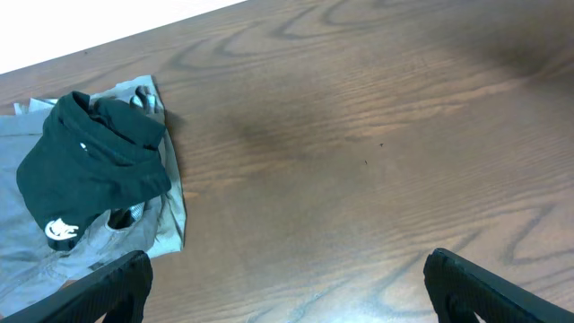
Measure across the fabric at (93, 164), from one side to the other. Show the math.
Actual span ≈ 15.2 cm
Edge pixels: (57, 103), (120, 208)
Apparent span = sqrt((120 - 57)^2 + (208 - 103)^2) = 122 px
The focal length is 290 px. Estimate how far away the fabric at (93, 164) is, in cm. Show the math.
Distance from the camera = focal length * actual span / apparent span = 290 * 15.2 / 122 = 36.1 cm
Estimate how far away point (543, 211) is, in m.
0.403
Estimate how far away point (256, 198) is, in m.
0.436
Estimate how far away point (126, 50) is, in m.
0.544
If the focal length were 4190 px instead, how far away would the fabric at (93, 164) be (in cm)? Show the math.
Distance from the camera = focal length * actual span / apparent span = 4190 * 15.2 / 122 = 522.0 cm
